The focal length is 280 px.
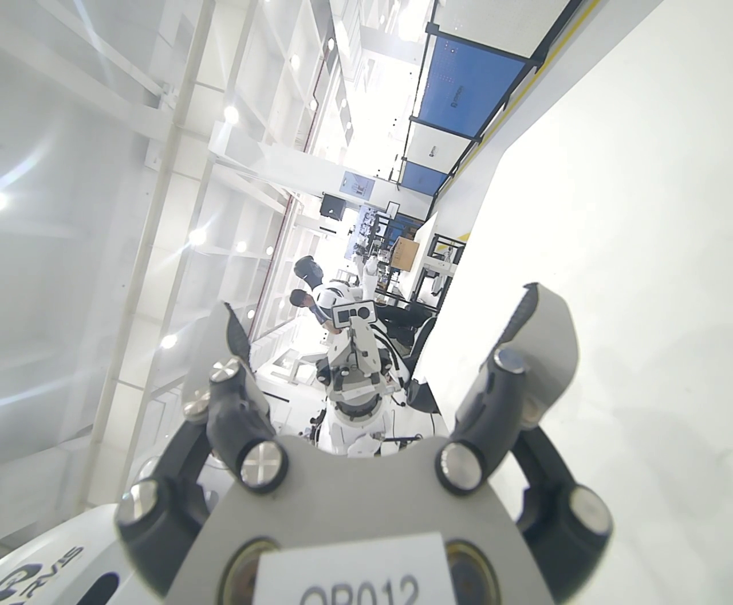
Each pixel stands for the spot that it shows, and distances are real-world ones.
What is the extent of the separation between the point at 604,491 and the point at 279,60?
641.4 centimetres

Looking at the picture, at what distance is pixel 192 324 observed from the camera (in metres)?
4.833

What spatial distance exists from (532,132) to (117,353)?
5173 mm

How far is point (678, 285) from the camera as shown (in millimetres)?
176

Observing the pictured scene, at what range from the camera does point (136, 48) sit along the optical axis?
295.9 centimetres

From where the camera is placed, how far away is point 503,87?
2625 millimetres

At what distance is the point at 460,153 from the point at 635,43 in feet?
13.181

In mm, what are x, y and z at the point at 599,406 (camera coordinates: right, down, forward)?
(177, 92, 200)

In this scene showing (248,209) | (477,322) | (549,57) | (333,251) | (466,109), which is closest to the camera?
(477,322)

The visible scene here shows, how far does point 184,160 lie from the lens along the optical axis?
372.3 centimetres

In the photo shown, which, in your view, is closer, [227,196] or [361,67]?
[227,196]

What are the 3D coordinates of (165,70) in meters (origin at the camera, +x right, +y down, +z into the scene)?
(-2.695, -2.847, 3.330)

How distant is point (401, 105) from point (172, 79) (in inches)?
158.13

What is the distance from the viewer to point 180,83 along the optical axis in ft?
11.711

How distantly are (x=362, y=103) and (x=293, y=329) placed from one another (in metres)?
5.431

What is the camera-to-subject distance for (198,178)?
12.266 feet

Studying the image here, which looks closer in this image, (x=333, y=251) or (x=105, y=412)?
(x=105, y=412)

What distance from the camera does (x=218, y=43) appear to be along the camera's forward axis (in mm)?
3781

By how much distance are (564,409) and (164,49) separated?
17.029ft

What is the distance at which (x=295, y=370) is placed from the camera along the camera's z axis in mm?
5688

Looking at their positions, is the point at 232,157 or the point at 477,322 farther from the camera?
the point at 232,157

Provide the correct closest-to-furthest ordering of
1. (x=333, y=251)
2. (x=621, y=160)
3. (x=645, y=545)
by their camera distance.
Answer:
(x=645, y=545) < (x=621, y=160) < (x=333, y=251)

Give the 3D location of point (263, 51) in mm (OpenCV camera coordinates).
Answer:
(-1878, -4104, 4442)
